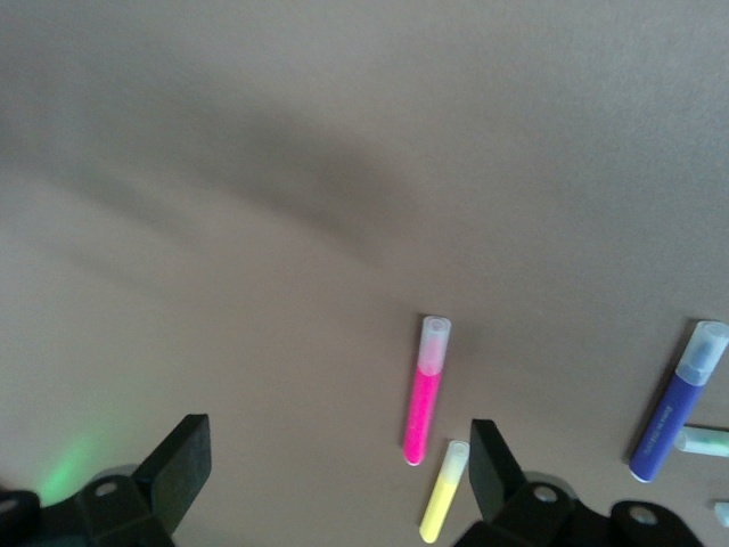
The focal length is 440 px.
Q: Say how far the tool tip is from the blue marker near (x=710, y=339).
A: 20.2 centimetres
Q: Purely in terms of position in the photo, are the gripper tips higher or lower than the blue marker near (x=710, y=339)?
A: lower
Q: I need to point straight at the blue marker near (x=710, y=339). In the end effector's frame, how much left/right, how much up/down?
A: right by 18.9 centimetres, then up by 2.5 centimetres
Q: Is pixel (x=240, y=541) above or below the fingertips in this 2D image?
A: below
